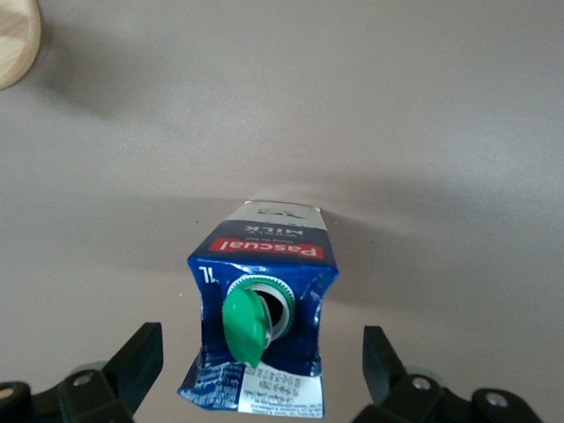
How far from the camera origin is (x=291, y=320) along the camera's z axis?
0.513 ft

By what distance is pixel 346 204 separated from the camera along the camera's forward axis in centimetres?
34.0

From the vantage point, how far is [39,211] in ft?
1.156

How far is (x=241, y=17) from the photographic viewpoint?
31.2 centimetres

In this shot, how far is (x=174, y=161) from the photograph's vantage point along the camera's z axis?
33.8 centimetres

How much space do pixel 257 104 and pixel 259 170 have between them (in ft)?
0.206

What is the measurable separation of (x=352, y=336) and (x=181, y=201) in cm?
22.9

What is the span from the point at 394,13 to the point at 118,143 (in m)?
0.288

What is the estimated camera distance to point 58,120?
33.5cm

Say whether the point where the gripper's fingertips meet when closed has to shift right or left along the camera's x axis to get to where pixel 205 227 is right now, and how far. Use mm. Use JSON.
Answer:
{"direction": "left", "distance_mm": 70}

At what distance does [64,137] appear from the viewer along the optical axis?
1.107 feet

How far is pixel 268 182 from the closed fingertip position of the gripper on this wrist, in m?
0.199

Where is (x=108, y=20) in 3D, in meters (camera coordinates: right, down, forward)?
(-0.164, -0.182, 0.316)

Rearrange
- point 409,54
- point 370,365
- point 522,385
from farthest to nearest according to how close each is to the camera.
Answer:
point 522,385
point 409,54
point 370,365

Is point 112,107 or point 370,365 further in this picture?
point 112,107

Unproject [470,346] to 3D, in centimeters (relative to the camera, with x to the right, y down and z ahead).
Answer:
(19.9, 14.1, 36.3)

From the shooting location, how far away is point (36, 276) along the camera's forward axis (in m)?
0.366

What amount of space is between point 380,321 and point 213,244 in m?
0.248

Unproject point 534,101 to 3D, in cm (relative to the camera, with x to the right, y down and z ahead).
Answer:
(23.3, -10.6, 31.6)

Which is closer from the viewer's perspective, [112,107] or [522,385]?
[112,107]

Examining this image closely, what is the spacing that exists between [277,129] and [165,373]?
295mm

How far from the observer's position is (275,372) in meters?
0.154

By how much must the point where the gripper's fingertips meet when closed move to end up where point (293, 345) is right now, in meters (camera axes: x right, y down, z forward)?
(0.015, -0.002, -0.007)

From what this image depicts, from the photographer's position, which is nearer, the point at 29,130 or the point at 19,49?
the point at 19,49

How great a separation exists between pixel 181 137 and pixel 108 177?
87 mm

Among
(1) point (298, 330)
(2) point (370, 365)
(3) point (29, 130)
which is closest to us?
(2) point (370, 365)

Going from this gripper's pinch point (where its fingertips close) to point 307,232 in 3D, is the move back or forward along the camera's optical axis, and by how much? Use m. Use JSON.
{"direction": "forward", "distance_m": 0.059}
